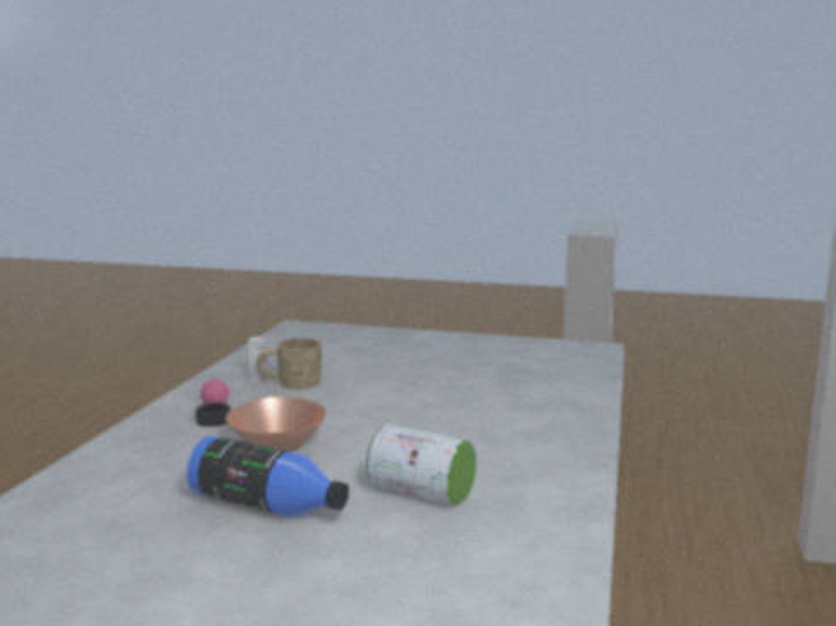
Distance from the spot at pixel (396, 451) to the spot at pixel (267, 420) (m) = 0.274
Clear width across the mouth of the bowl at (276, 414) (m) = 0.128
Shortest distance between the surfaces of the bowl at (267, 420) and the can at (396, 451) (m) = 0.113
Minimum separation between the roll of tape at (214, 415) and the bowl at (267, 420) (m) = 0.050
